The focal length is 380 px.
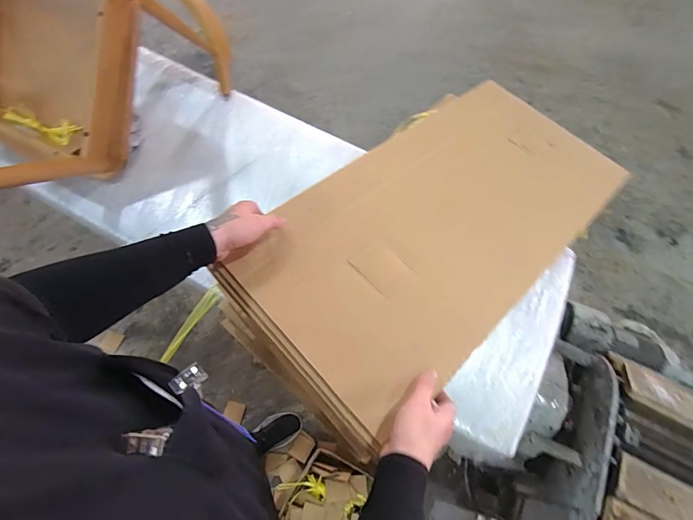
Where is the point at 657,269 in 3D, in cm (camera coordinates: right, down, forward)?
(140.9, 4.3, 174.9)

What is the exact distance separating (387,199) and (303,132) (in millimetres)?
480

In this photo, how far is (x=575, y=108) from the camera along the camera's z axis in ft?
6.955

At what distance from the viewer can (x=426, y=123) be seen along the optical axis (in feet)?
2.428

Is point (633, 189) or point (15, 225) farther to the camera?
point (633, 189)

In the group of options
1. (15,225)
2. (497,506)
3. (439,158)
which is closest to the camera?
(439,158)

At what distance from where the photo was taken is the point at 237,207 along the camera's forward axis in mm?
519

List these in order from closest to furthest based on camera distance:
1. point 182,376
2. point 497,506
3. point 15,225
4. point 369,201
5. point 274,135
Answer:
point 182,376 → point 369,201 → point 274,135 → point 497,506 → point 15,225

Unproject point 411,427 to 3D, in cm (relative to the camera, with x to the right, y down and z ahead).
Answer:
(6.9, 17.8, 40.9)

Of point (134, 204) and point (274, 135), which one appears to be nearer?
point (134, 204)

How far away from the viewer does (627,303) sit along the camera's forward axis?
1589 millimetres

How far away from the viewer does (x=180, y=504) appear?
0.226 metres

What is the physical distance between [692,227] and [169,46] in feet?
9.384

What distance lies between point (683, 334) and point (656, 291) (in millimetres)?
202

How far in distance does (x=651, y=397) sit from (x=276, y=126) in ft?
3.626

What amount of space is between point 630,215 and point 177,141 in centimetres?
199.0

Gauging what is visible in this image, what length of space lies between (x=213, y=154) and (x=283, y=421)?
3.002ft

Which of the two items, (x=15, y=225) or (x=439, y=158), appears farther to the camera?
(x=15, y=225)

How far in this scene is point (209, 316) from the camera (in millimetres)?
1491

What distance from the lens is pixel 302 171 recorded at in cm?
95.3

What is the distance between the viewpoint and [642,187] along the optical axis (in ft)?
6.258

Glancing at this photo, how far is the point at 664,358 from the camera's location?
4.027 ft

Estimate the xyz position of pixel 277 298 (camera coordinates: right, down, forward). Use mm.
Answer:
(-94, 52, 521)
